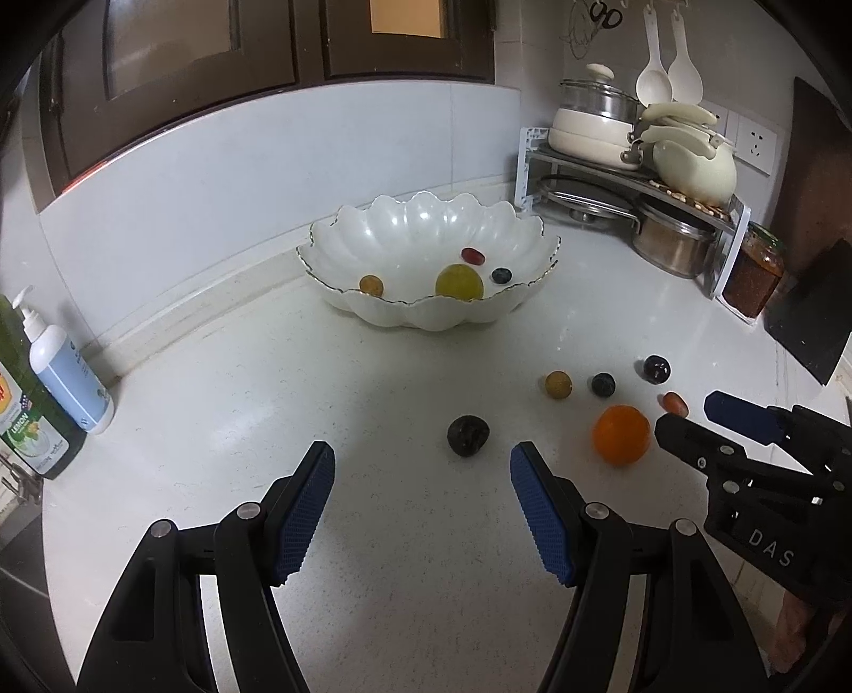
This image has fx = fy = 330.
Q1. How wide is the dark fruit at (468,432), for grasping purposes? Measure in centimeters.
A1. Around 2.9 centimeters.

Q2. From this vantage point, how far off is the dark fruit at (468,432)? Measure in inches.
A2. Around 8.6 inches.

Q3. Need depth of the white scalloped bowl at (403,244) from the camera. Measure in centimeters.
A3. Around 43.8 centimeters.

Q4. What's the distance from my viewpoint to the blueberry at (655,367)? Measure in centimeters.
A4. Around 25.4 centimeters.

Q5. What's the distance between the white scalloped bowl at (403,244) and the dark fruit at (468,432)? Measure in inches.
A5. Around 12.2 inches.

